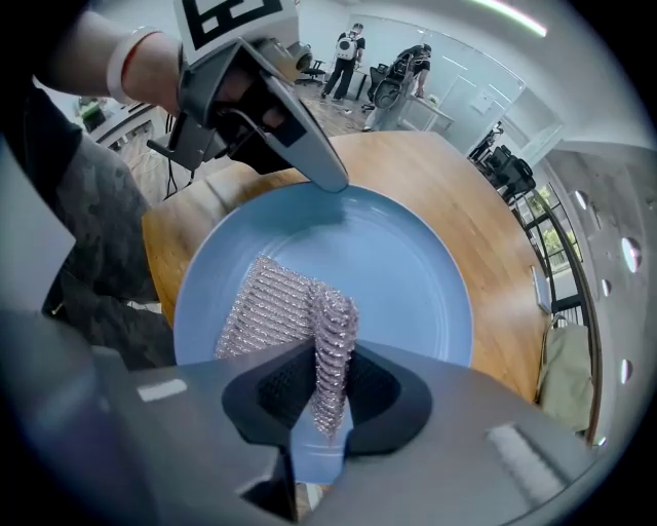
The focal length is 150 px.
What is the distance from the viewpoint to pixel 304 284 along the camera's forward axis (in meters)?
0.123

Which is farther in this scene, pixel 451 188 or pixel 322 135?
pixel 451 188

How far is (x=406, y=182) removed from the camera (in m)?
0.237

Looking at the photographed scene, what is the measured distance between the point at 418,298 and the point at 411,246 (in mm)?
58

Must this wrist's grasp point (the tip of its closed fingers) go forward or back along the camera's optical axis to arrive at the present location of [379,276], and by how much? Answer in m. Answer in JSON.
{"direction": "forward", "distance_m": 0.042}

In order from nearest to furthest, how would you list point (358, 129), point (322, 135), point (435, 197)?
point (322, 135), point (435, 197), point (358, 129)

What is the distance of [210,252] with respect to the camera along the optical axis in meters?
0.099

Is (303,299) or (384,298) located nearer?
(303,299)

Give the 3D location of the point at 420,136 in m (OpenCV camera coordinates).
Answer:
(0.311, -0.430, 0.391)

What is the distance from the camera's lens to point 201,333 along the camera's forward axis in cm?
8.9

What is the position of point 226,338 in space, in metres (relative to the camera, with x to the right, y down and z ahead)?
(-0.078, 0.058, 0.099)

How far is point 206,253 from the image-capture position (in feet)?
0.317

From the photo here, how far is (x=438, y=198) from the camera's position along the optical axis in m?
0.245

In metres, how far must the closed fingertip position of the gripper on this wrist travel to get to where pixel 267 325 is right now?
0.040

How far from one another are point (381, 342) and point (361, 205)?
0.138 meters

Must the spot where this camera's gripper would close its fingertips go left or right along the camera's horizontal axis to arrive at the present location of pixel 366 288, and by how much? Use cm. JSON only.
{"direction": "right", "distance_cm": 4.3}

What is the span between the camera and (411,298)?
0.146 metres

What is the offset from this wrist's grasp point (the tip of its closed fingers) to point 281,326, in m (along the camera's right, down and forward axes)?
(-0.028, -0.005, 0.003)

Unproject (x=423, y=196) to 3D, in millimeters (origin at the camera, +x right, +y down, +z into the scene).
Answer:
(165, -115, 233)

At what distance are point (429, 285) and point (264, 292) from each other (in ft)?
0.538

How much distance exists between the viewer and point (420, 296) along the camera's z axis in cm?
14.7

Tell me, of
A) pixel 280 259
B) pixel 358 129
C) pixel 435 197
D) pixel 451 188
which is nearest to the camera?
pixel 280 259

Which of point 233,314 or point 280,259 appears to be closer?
point 233,314

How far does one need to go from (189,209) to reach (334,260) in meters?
0.174

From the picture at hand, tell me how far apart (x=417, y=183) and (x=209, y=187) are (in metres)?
0.329

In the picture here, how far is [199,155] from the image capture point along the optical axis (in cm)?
8.9

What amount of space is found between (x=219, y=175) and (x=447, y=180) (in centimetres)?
45.7
